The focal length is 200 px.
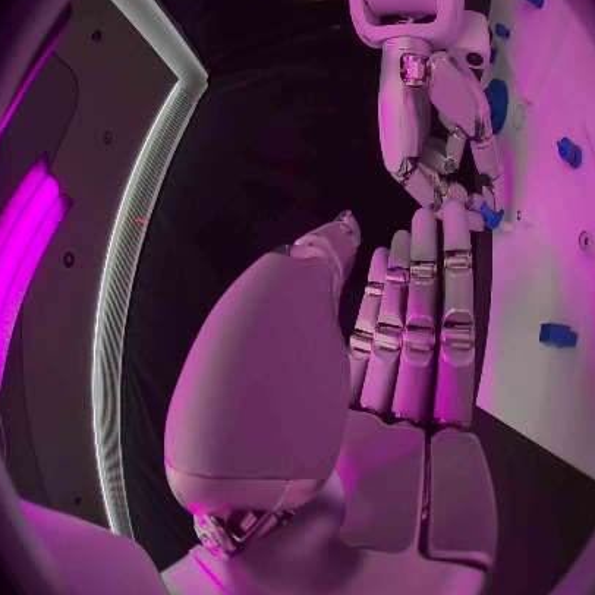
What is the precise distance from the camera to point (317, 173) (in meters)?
0.73

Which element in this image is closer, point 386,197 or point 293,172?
point 386,197

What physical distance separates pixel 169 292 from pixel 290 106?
1012 millimetres

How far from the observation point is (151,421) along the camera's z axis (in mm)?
946

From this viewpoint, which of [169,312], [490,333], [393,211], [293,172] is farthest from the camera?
[169,312]

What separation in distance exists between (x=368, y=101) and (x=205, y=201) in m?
0.89

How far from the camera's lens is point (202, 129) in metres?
1.14

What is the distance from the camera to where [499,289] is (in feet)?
0.51

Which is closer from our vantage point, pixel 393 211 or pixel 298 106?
pixel 393 211

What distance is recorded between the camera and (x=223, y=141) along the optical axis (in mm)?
1005

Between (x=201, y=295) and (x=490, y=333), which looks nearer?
(x=490, y=333)

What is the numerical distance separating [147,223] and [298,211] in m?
1.24

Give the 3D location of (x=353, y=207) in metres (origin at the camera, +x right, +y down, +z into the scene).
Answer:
(0.194, -0.254, 0.654)

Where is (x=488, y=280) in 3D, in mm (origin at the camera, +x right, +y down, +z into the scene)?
(252, -17, 187)

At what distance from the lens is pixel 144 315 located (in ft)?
3.51

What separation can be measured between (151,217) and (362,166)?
1.43 m

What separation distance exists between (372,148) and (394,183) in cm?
15.9

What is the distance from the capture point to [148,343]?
1.02 m

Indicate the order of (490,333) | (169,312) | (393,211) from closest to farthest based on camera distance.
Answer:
(490,333) < (393,211) < (169,312)

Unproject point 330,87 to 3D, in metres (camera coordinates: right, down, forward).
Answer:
(0.141, -0.843, 0.777)

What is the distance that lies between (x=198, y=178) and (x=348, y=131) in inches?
34.00

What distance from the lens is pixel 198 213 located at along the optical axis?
97.5 centimetres

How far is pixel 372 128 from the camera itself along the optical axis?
666mm
